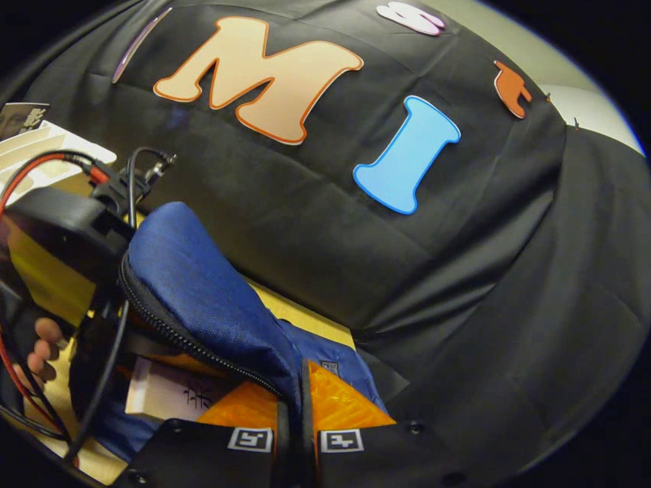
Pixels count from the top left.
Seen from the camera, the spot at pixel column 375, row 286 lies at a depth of 56.1 centimetres.
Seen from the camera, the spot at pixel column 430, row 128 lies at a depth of 45.7 centimetres.
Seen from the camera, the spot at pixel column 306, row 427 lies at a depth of 6.8 centimetres.
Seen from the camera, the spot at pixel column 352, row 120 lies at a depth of 44.0 centimetres.
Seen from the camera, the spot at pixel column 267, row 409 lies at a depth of 7.8 centimetres.
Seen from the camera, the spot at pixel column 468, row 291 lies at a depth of 58.9 centimetres.
